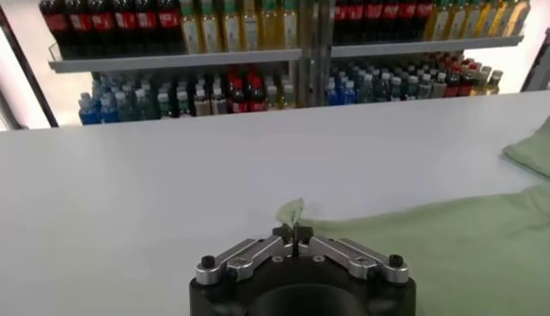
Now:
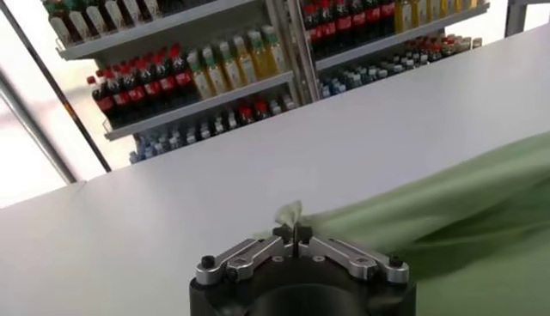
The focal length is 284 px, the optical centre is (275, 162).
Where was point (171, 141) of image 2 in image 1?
[138, 93]
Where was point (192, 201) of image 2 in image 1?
[141, 240]
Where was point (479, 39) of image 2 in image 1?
[500, 73]
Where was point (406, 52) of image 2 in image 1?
[424, 64]
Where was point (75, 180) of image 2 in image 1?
[6, 106]
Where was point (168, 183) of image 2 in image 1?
[109, 184]
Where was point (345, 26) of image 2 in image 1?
[374, 15]
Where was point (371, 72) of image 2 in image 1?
[384, 76]
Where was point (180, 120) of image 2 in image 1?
[154, 70]
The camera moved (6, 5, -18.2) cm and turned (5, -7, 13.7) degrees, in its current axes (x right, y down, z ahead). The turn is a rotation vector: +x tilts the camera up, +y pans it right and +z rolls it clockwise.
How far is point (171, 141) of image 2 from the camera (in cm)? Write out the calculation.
In image 1: (138, 93)
Lens distortion: small
With the camera's turn undone = (138, 93) rotated by (-5, 7, -13.7) degrees = (171, 149)
Parallax in y = 149 - 141 = 8 px, too small to triangulate
Depth by eye ≈ 132.6 cm
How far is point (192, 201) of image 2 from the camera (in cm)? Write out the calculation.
In image 1: (141, 240)
Lens distortion: small
With the camera's turn undone = (141, 240) rotated by (-5, 7, -13.7) degrees = (202, 288)
Parallax in y = 288 - 201 = 87 px
Pixels from centre = 288 - 162 = 126 px
Depth = (focal length × move down - pixels from centre × move ahead) / parallax = (284 × 5 - 126 × (-18.2)) / 87 = (1420 - (-2293.2)) / 87 = 3713.2 / 87 = 42.7 cm
